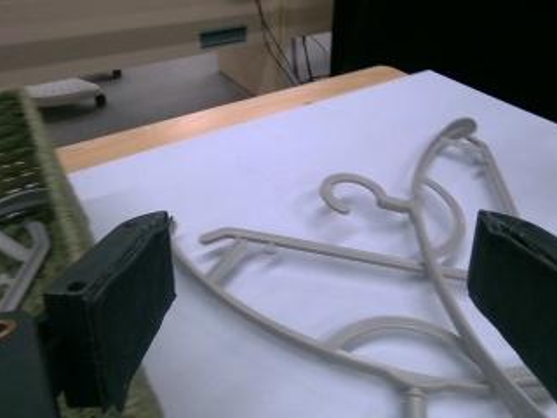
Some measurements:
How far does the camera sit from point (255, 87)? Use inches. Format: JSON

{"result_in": 78}

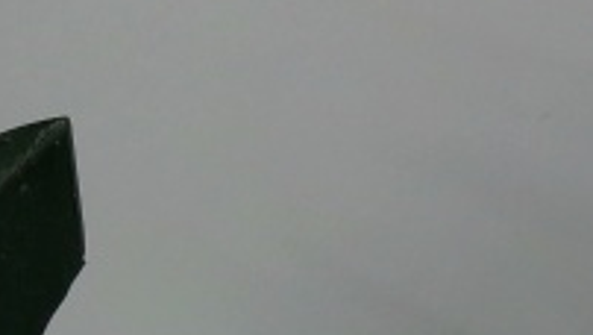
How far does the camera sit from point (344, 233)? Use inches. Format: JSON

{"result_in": 10}

